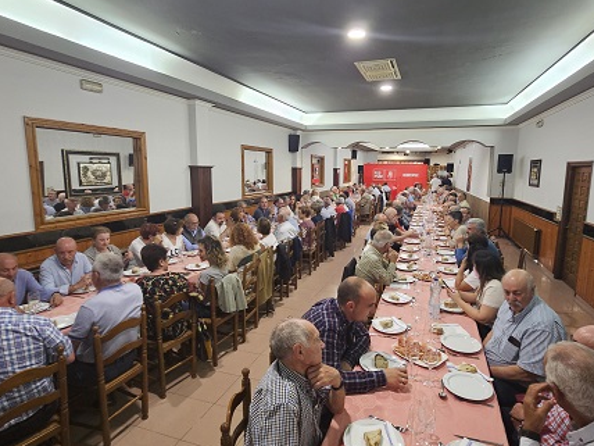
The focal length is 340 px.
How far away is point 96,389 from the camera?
260cm

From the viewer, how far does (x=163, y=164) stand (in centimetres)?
585

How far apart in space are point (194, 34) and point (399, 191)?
1486 centimetres

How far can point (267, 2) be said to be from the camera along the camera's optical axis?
3.27m

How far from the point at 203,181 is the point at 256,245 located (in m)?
2.98

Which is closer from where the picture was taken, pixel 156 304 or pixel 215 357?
pixel 156 304

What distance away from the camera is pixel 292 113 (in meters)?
9.14

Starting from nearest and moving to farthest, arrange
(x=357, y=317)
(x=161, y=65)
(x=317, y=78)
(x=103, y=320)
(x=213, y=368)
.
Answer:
(x=357, y=317), (x=103, y=320), (x=213, y=368), (x=161, y=65), (x=317, y=78)

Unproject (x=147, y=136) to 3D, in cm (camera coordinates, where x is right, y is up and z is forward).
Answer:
(-235, 137, 552)

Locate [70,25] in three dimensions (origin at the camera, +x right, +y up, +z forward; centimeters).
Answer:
(-250, 219, 390)

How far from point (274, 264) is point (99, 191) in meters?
4.12

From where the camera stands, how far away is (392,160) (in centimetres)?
2323

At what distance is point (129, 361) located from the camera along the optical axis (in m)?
2.62

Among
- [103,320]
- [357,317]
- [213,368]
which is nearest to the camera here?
[357,317]

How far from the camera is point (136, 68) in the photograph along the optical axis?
458 centimetres

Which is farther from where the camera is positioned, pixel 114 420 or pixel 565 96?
pixel 565 96

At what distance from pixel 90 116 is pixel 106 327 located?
339 centimetres

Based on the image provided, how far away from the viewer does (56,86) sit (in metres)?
4.22

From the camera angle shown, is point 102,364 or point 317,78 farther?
point 317,78

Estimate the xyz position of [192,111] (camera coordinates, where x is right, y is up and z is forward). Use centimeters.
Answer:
(-187, 202, 622)

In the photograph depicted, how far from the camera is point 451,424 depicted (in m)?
1.46

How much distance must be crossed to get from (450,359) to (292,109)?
26.8 feet

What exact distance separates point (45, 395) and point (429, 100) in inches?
323
